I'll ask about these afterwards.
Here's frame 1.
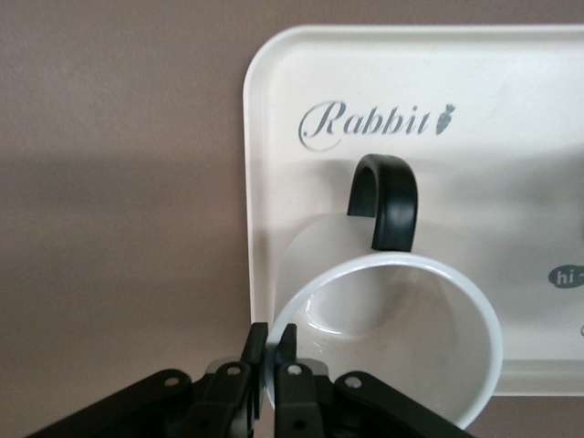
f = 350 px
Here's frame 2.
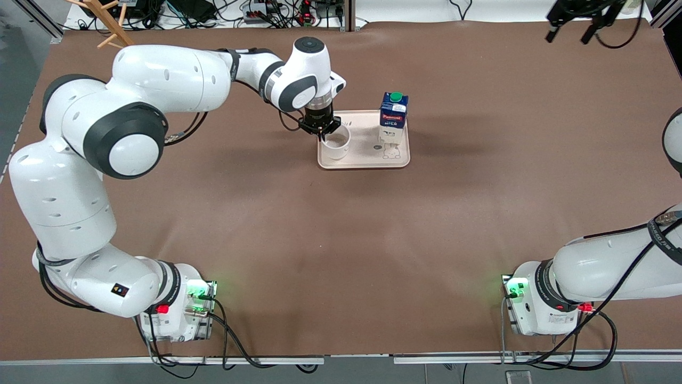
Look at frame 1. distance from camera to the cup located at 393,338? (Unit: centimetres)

20 centimetres

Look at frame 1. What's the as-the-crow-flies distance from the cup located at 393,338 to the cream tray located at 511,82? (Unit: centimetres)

15 centimetres

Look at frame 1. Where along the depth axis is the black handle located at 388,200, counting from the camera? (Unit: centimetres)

13 centimetres

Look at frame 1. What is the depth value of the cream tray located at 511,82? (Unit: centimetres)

19 centimetres

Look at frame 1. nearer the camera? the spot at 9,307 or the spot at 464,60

the spot at 464,60

